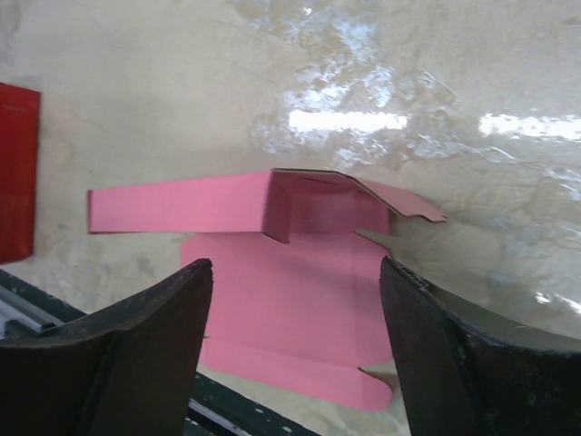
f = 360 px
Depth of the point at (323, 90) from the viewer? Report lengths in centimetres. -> 20.4 cm
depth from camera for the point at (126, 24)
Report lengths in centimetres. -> 28.7 cm
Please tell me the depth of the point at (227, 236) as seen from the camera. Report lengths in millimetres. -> 249 mm
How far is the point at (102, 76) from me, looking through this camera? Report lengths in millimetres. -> 310 mm
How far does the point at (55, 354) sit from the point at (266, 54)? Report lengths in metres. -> 0.210 m
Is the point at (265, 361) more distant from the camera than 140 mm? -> Yes
